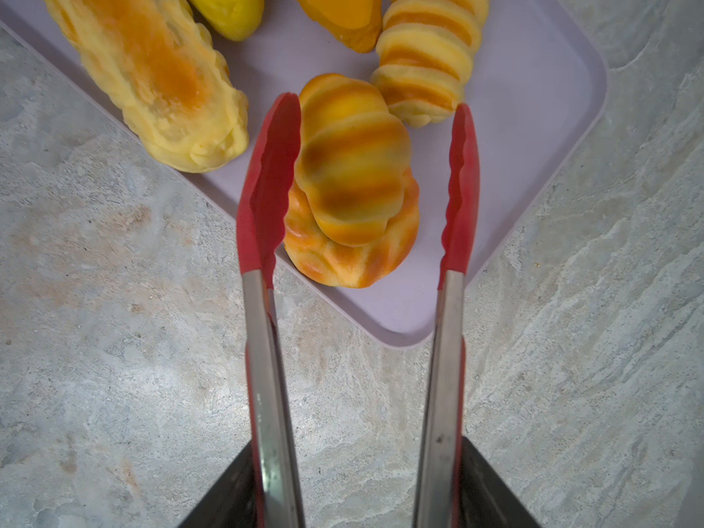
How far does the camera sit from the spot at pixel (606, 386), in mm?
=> Roughly 263 millimeters from the viewpoint.
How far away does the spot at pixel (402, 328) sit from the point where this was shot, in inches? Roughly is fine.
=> Roughly 9 inches.
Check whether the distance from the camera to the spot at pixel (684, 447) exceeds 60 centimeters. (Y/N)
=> N
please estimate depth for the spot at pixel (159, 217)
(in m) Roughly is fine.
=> Maybe 0.22 meters.
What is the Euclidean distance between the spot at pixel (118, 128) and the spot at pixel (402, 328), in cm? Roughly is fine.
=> I get 24 centimeters.
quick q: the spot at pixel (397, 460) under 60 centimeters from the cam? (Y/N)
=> Y
